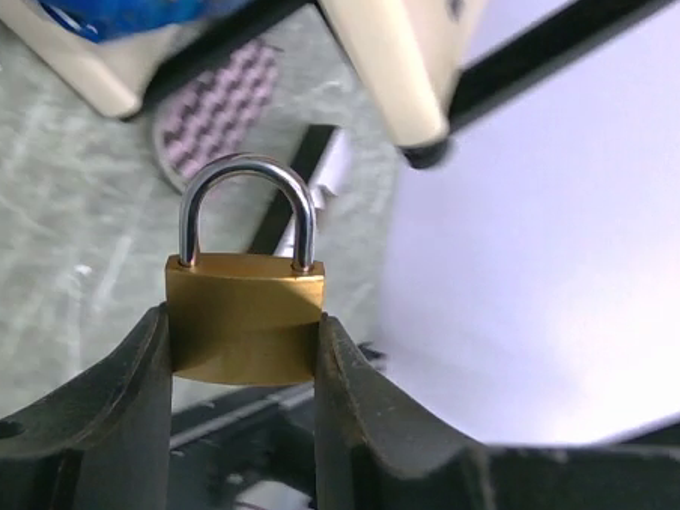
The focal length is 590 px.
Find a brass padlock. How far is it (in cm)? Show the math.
Pixel: (242, 310)
Opposite edges: (166, 270), (322, 270)
Size in pixels = 322 - 166 = 156 px
Physical size ≈ 3.6 cm
Distance from the camera = focal length · physical size / size in pixels = 590 · 3.6 / 156 = 13.6 cm
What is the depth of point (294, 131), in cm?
58.5
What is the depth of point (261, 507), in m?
0.675
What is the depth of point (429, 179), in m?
0.834
